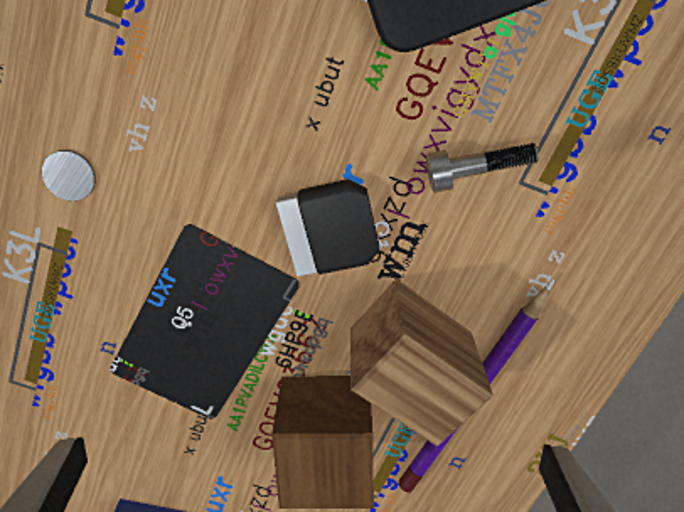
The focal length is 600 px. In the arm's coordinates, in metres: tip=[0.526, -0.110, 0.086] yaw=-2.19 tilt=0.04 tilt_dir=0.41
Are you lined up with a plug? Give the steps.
Plug: pixel (329, 228)
Going straight down, the gripper lands at: (330, 240)
Error right in the picture ≈ 0.000 m
Error up in the picture ≈ 0.005 m
Picture right, in the arm's axes = (cos(yaw), sin(yaw)) = (cos(-2.19), sin(-2.19)) = (-0.580, -0.814)
Picture up, in the arm's axes = (-sin(yaw), cos(yaw)) = (0.814, -0.580)
Move = error right × picture right + error up × picture up = 0.000 × (-0.580, -0.814) + 0.005 × (0.814, -0.580) = (0.004, -0.003) m
Target = tip + move = (0.526, -0.110) + (0.004, -0.003) = (0.530, -0.113) m
Distance to move = √(0.004² + (-0.003)²) = 0.005 m
Lined up (within 0.02 m)? 0.005 < 0.02, so yes
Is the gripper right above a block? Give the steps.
Block: pixel (416, 364)
Going straight down, the gripper lands at: (330, 240)
Error right in the picture ≈ 0.033 m
Error up in the picture ≈ -0.032 m
Picture right, in the arm's axes = (cos(yaw), sin(yaw)) = (cos(-2.19), sin(-2.19)) = (-0.580, -0.814)
Picture up, in the arm's axes = (-sin(yaw), cos(yaw)) = (0.814, -0.580)
Move = error right × picture right + error up × picture up = 0.033 × (-0.580, -0.814) + (-0.032) × (0.814, -0.580) = (-0.045, -0.008) m
Target = tip + move = (0.526, -0.110) + (-0.045, -0.008) = (0.481, -0.118) m
Distance to move = √((-0.045)² + (-0.008)²) = 0.046 m
Lined up (within 0.02 m)? 0.046 ≥ 0.02, so no
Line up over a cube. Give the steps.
Cube: pixel (322, 445)
Going straight down, the gripper lands at: (330, 240)
Error right in the picture ≈ 0.000 m
Error up in the picture ≈ -0.076 m
Picture right, in the arm's axes = (cos(yaw), sin(yaw)) = (cos(-2.19), sin(-2.19)) = (-0.580, -0.814)
Picture up, in the arm's axes = (-sin(yaw), cos(yaw)) = (0.814, -0.580)
Move = error right × picture right + error up × picture up = 0.000 × (-0.580, -0.814) + (-0.076) × (0.814, -0.580) = (-0.062, 0.044) m
Target = tip + move = (0.526, -0.110) + (-0.062, 0.044) = (0.464, -0.066) m
Distance to move = √((-0.062)² + 0.044²) = 0.076 m
Lined up to begin with (within 0.02 m)? 0.076 ≥ 0.02, so no
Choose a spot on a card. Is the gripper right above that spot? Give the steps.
Card: pixel (203, 322)
Going straight down, the gripper lands at: (330, 240)
Error right in the picture ≈ -0.054 m
Error up in the picture ≈ -0.046 m
Picture right, in the arm's axes = (cos(yaw), sin(yaw)) = (cos(-2.19), sin(-2.19)) = (-0.580, -0.814)
Picture up, in the arm's axes = (-sin(yaw), cos(yaw)) = (0.814, -0.580)
Move = error right × picture right + error up × picture up = -0.054 × (-0.580, -0.814) + (-0.046) × (0.814, -0.580) = (-0.006, 0.071) m
Target = tip + move = (0.526, -0.110) + (-0.006, 0.071) = (0.520, -0.039) m
Distance to move = √((-0.006)² + 0.071²) = 0.071 m
Lined up (within 0.02 m)? 0.071 ≥ 0.02, so no
